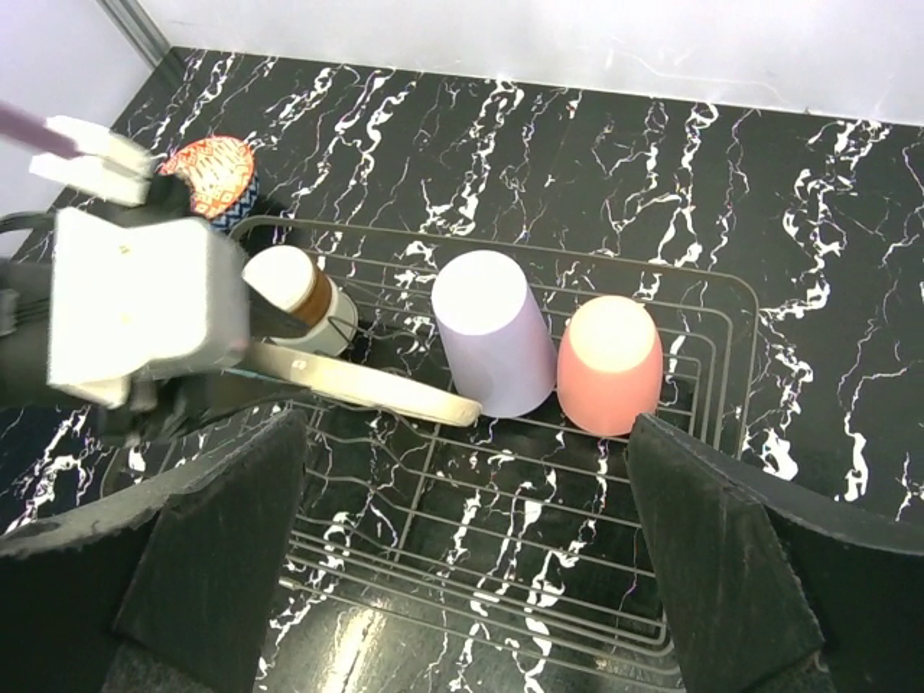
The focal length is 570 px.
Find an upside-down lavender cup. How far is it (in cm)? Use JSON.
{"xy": [491, 348], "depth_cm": 35.7}
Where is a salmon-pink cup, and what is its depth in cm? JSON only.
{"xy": [612, 361], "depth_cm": 33.9}
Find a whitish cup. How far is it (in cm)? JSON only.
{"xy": [289, 295], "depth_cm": 43.2}
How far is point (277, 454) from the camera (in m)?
0.129
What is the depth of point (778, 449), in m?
0.424
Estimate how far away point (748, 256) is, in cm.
49.6
